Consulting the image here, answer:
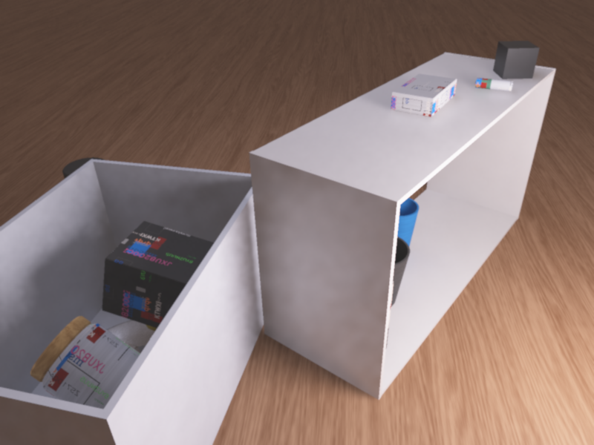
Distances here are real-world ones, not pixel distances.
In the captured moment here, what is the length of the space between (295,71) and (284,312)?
1333 mm

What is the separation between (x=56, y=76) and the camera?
1854 mm

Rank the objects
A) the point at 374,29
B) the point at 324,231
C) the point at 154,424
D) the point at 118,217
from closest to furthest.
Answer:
the point at 154,424 → the point at 324,231 → the point at 118,217 → the point at 374,29

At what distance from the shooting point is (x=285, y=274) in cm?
62.9

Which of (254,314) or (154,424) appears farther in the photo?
(254,314)

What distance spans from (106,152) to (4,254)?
74.2cm

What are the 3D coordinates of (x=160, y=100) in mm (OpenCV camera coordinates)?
(-432, -387, 1594)

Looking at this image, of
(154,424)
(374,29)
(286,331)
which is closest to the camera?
(154,424)

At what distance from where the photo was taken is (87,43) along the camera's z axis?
2281 millimetres

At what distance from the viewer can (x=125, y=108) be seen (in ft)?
5.047

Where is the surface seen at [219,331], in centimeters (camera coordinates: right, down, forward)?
(-8.6, 12.1, 56.0)

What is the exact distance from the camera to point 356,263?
54.1cm

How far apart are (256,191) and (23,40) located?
2315 millimetres

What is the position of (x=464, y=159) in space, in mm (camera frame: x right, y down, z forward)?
(324, -122, 974)

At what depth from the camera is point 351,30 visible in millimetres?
2368

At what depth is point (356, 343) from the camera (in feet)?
1.974

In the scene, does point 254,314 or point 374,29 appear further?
point 374,29

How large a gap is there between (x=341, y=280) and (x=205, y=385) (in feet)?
0.610

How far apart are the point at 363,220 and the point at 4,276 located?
0.415m

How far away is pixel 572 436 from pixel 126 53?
2.073 meters

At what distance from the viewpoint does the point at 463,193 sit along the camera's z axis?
1.008 m

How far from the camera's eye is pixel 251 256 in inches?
25.41
